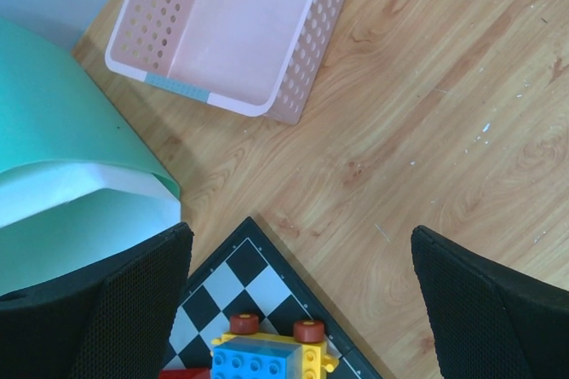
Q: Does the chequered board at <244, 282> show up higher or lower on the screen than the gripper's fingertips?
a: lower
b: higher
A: a
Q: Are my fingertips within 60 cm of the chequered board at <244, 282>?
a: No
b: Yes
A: b
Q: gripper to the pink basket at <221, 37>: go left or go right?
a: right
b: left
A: b
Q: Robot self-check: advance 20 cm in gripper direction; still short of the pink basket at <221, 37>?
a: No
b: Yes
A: b
